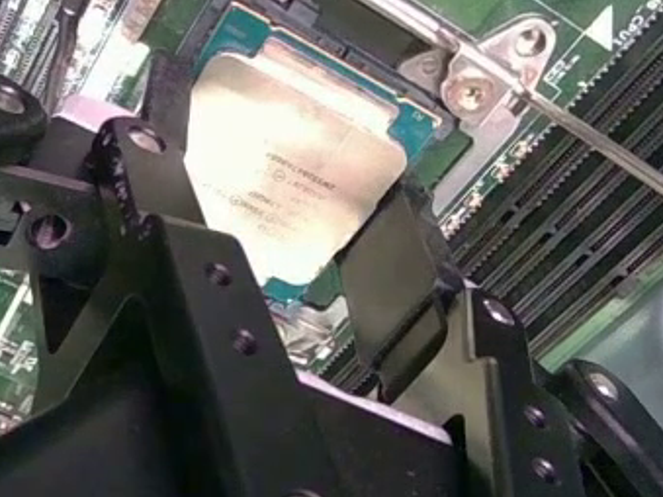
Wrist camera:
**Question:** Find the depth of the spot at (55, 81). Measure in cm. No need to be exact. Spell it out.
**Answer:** Fourteen centimetres

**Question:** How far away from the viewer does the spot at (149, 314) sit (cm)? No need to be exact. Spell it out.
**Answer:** Eight centimetres

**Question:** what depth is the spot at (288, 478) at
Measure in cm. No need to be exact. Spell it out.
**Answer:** Seven centimetres

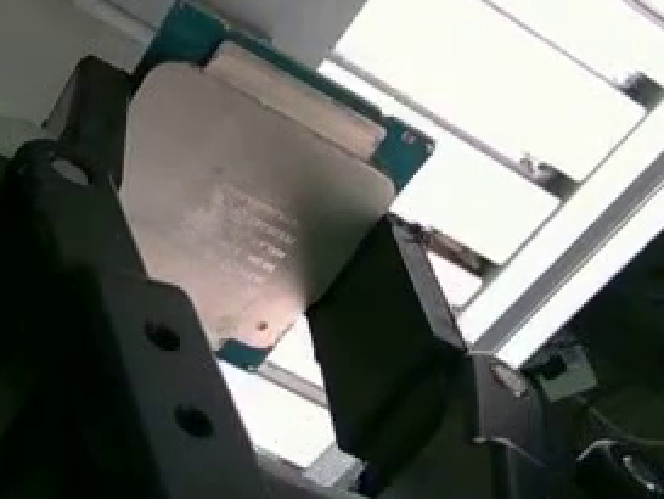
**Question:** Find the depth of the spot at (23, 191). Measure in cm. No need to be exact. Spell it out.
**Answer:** Ten centimetres

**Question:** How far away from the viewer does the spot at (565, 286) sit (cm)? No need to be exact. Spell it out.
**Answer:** Thirty-six centimetres

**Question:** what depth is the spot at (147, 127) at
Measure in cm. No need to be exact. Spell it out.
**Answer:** Fourteen centimetres

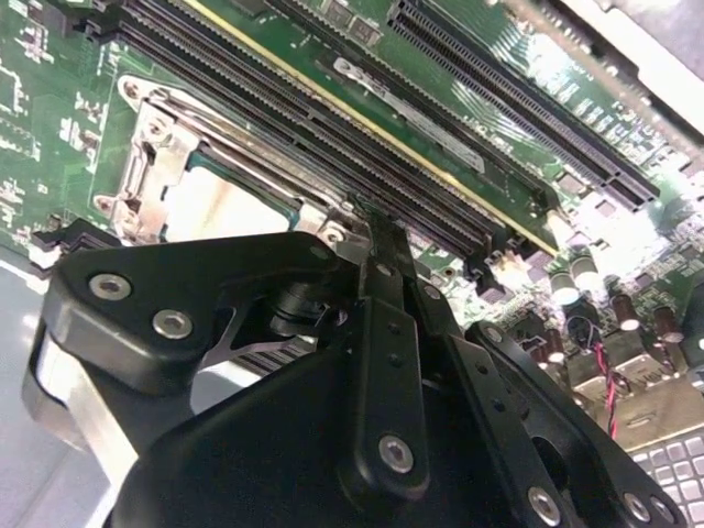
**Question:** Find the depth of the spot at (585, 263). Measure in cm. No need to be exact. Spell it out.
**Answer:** Fifteen centimetres

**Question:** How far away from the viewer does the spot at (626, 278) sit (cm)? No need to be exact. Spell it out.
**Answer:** Fifteen centimetres

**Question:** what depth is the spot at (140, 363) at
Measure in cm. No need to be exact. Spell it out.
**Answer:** Seven centimetres

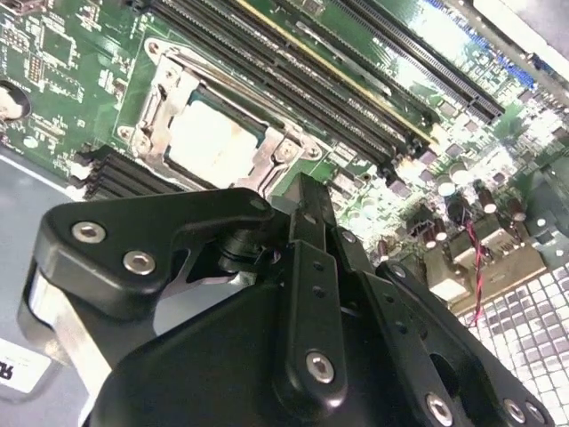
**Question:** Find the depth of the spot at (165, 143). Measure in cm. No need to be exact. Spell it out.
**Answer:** Twenty centimetres

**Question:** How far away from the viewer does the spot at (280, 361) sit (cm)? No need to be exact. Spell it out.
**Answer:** Six centimetres

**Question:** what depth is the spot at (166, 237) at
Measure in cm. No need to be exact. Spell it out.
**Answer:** Eight centimetres

